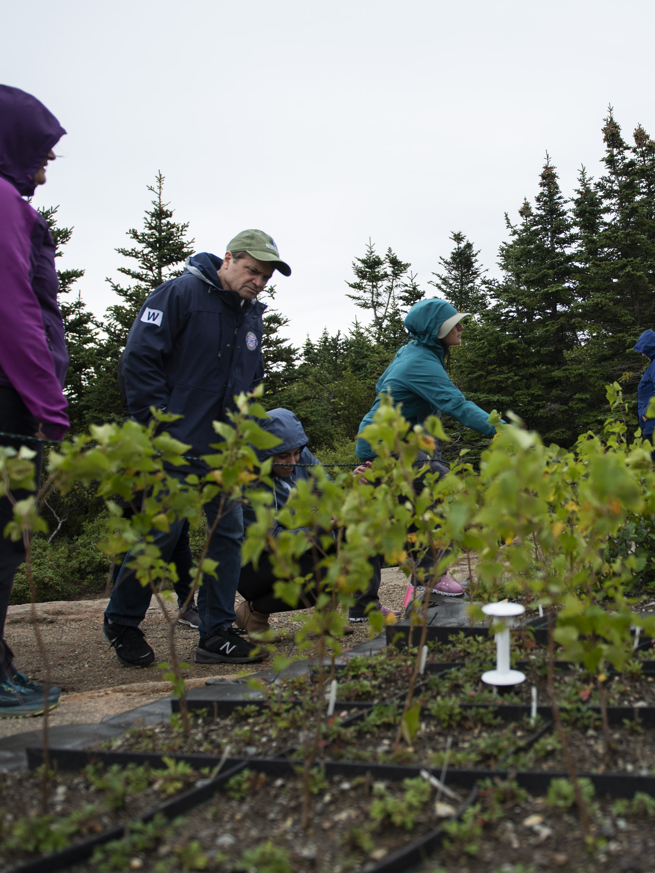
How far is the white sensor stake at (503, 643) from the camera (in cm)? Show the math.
Opposite edges: (503, 601), (503, 685)
Real size ~ 25.1 cm
Apparent size = 685 - 601 = 84 px
Focal length ~ 750 px
Depth = focal length * real size / apparent size = 750 * 25.1 / 84 = 224.1 cm
